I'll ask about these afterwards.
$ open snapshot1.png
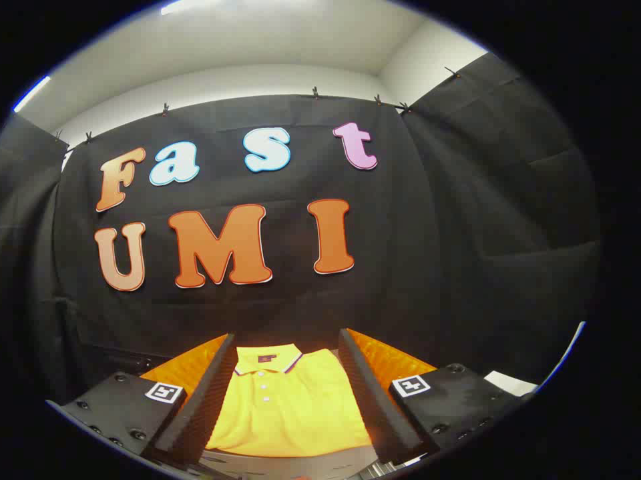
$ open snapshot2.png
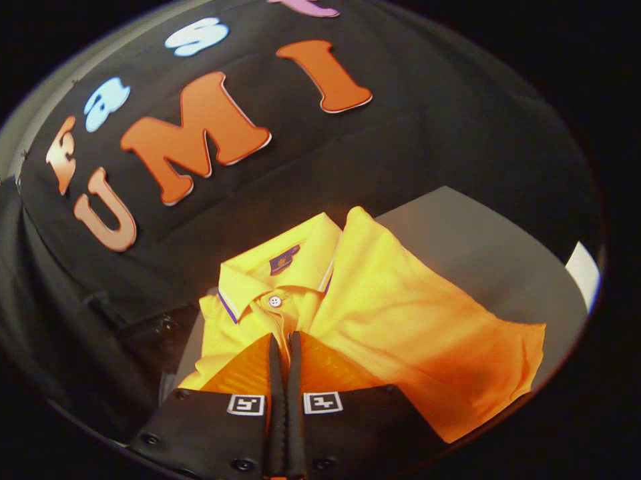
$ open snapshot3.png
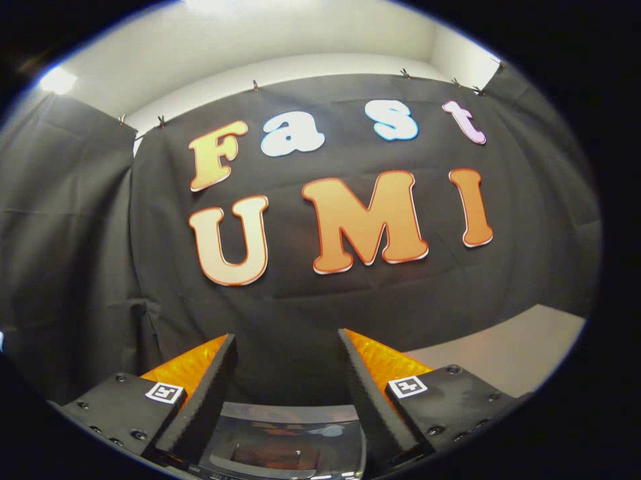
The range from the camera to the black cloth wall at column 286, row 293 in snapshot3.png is 70cm.
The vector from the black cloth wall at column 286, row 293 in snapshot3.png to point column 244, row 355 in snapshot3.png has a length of 35cm.
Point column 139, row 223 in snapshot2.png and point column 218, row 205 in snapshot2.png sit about 31cm from each other.
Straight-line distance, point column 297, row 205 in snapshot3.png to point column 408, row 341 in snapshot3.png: 67cm.
